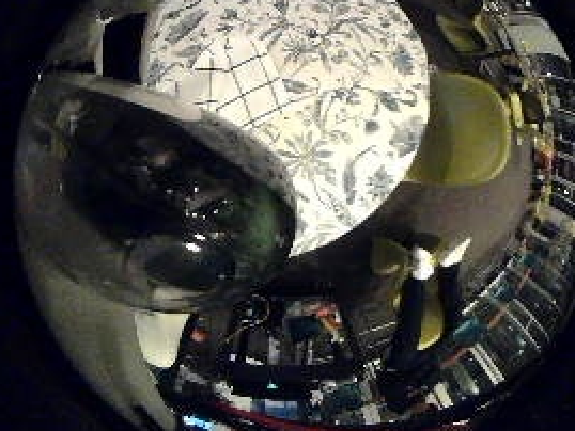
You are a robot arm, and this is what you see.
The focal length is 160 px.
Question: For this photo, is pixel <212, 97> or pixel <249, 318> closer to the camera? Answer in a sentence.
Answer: Pixel <212, 97> is closer.

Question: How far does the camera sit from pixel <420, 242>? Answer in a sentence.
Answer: Pixel <420, 242> sits about 1.09m away.

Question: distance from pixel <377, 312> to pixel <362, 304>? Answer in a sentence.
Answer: That's roughly 0.35m.

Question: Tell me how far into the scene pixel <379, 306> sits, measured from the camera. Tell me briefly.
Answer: Estimated at 1.62m.

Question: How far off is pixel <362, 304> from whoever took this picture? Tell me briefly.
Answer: Roughly 1.58m from the viewpoint.

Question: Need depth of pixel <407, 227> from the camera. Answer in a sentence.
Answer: The depth is 1.20m.

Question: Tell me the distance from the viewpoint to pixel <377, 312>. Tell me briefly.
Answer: Depth: 1.66m.

